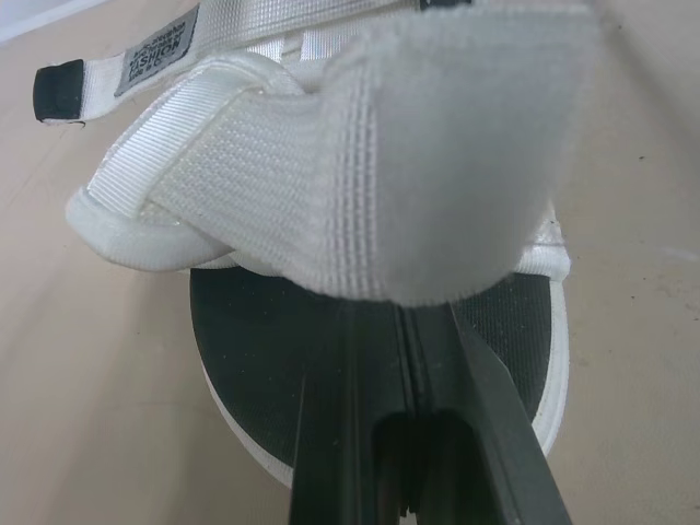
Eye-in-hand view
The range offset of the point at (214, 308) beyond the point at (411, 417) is 0.058 metres.
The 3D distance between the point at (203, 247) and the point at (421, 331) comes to 0.045 metres.
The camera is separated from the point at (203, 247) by 0.083 metres.
